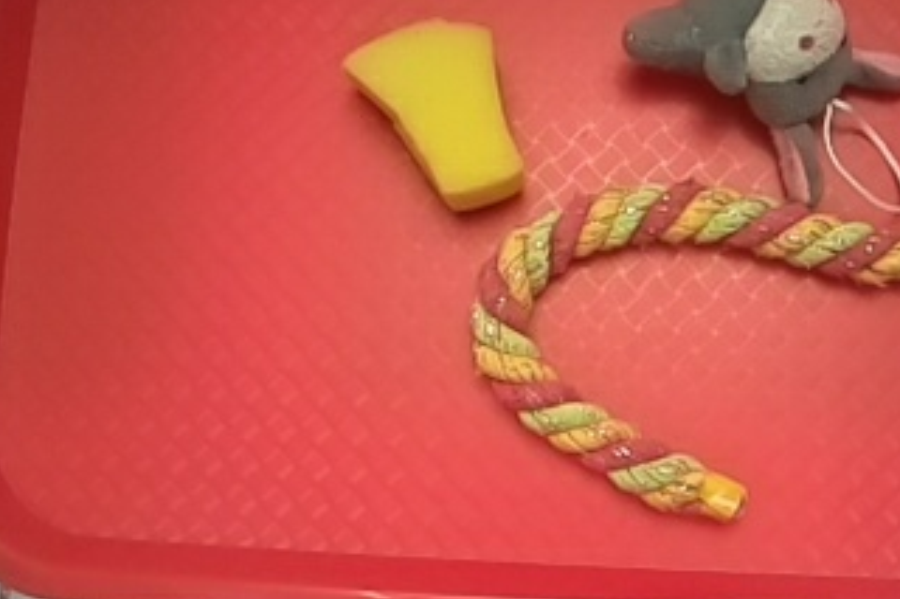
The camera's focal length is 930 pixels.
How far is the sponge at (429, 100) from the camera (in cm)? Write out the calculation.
True span ≈ 6.2 cm
Edges: (411, 27), (458, 213)
Span in pixels = √((458 - 411)² + (213 - 27)²) = 192 px
Depth = focal length × true span / span in pixels = 930 × 6.2 / 192 = 30.0 cm
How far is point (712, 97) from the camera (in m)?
0.30
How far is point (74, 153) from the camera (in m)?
0.30
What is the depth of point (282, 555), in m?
0.29
